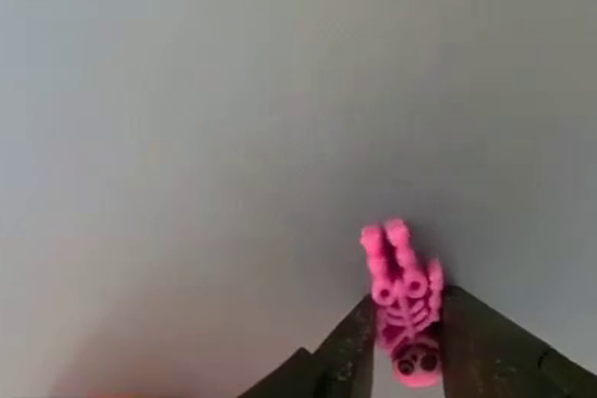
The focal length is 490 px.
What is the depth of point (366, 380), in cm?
8.0
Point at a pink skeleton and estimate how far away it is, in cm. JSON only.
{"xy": [407, 286], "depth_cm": 9.7}
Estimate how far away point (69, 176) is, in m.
0.111
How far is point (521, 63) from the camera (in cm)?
9.3
